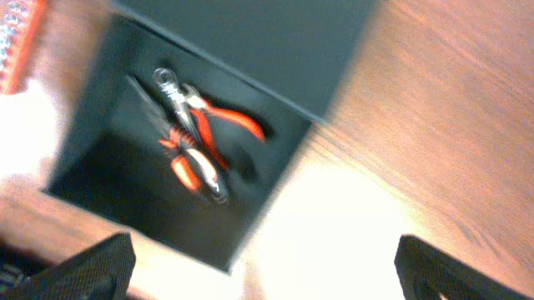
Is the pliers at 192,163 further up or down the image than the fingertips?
up

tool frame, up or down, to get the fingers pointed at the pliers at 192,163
down

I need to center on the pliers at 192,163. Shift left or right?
left

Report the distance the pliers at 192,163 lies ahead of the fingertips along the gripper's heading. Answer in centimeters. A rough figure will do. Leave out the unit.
22

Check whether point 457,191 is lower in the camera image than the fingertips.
no

